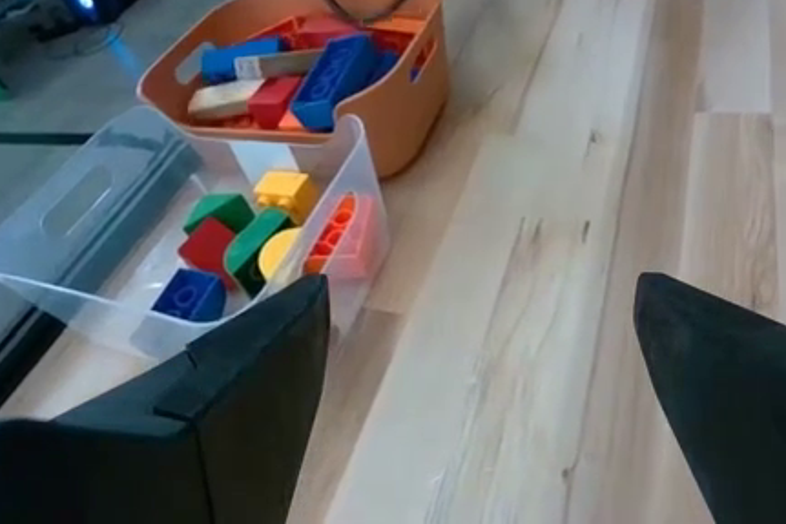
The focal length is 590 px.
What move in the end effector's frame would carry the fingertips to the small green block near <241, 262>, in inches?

Move the gripper 4.5 inches left, 3.5 inches down and 7.9 inches forward.

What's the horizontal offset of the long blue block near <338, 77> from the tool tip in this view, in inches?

Looks like 2.6 inches left.

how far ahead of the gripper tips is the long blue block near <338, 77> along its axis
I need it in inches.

Estimated 10.8 inches.

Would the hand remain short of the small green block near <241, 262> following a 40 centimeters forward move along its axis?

nope

